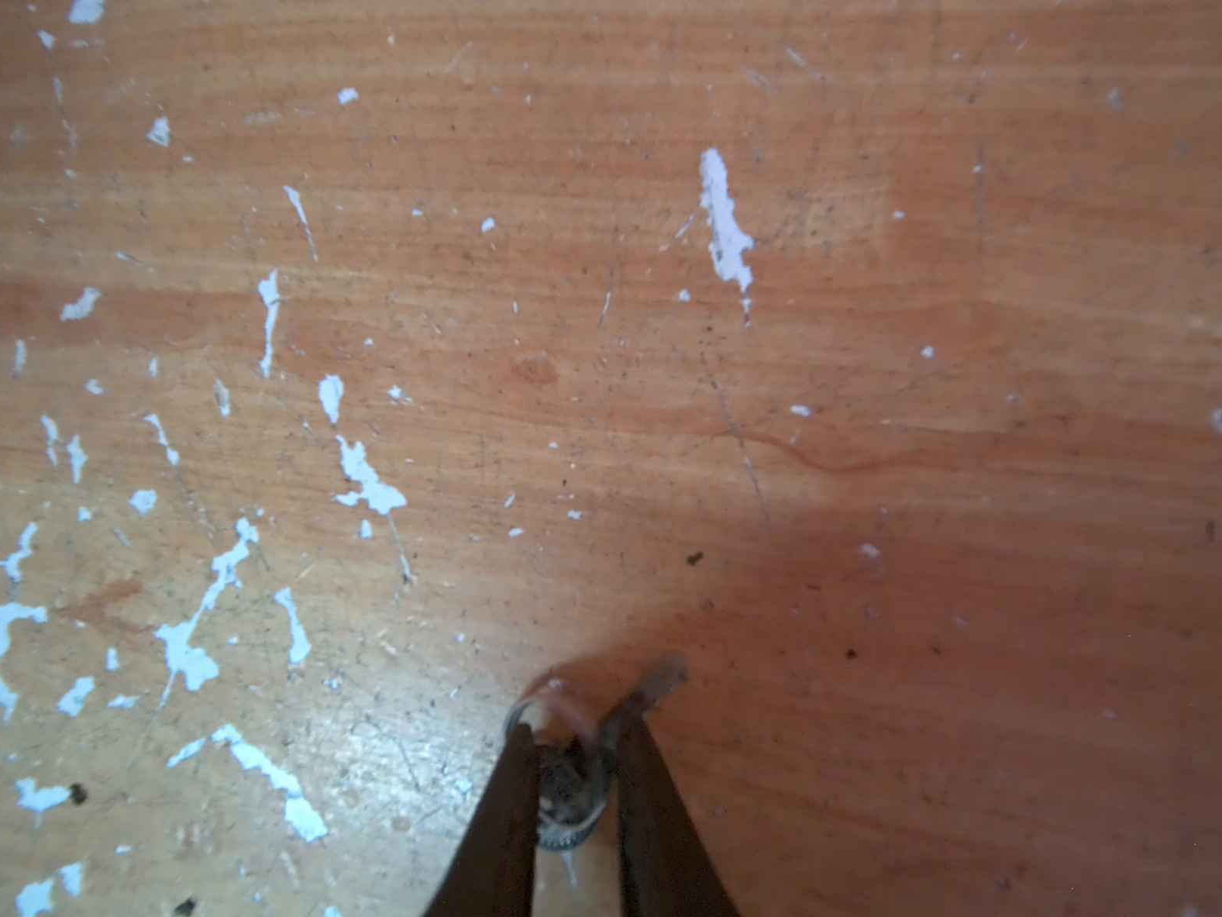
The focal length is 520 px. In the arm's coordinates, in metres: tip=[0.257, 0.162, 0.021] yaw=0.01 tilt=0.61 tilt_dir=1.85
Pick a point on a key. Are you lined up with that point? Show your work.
Key: pixel (567, 793)
Going straight down, the gripper lands at: (580, 729)
Error right in the image ≈ -0.002 m
Error up in the image ≈ -0.010 m
Image right, in the arm's axes = (cos(yaw), sin(yaw)) = (cos(0.01), sin(0.01)) = (1.000, 0.010)
Image up, in the arm's axes = (-sin(yaw), cos(yaw)) = (-0.010, 1.000)
Move = error right × image right + error up × image up = -0.002 × (1.000, 0.010) + (-0.010) × (-0.010, 1.000) = (-0.002, -0.010) m
Goal = tip + move = (0.257, 0.162) + (-0.002, -0.010) = (0.255, 0.152) m
Distance to move = √((-0.002)² + (-0.010)²) = 0.010 m
Lined up (within 0.02 m)? 0.010 < 0.02, so yes
